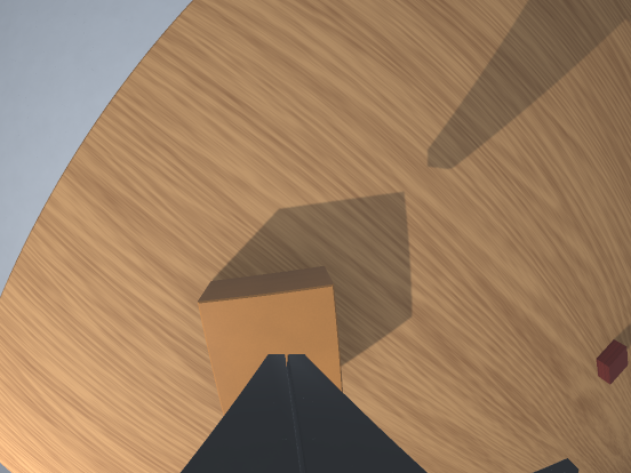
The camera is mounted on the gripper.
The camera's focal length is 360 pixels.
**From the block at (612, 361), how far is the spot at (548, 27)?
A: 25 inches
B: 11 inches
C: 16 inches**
B

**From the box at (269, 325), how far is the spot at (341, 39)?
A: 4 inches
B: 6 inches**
B

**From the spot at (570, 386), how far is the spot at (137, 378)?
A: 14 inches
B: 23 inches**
A

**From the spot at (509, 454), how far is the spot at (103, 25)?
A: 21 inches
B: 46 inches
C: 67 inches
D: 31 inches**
B

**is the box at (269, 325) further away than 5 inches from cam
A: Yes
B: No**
A

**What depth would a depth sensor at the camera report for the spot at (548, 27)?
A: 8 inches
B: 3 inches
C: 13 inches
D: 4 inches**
A

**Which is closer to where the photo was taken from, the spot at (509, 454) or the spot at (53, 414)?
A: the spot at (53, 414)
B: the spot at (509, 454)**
A

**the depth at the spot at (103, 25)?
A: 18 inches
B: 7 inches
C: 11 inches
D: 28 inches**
D

